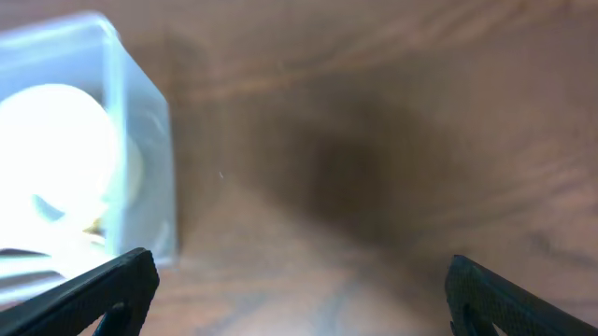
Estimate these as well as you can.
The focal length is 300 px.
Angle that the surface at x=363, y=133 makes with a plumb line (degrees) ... 90°
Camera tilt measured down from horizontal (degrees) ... 71°
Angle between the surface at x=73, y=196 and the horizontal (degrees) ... 28°
